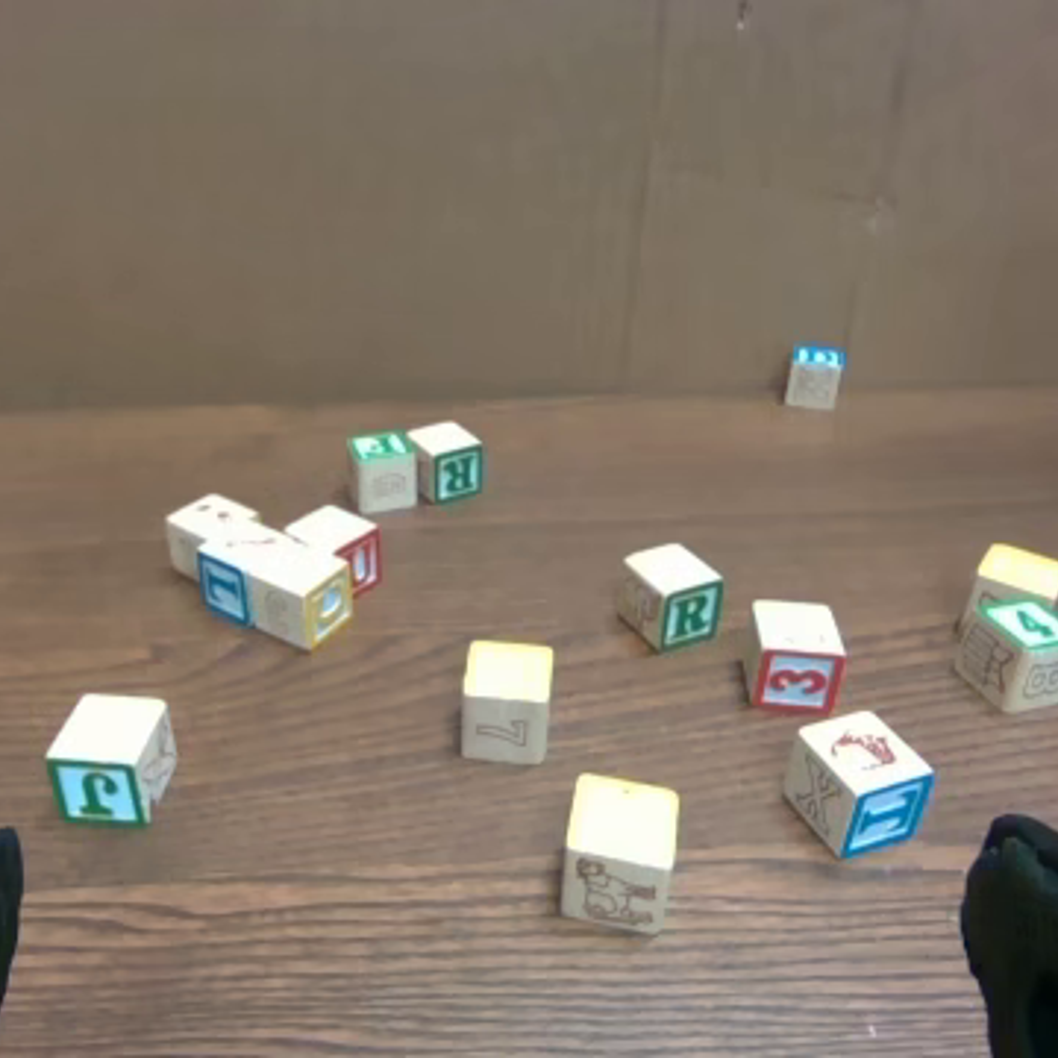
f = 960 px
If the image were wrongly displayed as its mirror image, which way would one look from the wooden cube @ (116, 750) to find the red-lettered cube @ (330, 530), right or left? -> left
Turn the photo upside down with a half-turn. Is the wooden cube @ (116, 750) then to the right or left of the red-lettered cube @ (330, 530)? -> right
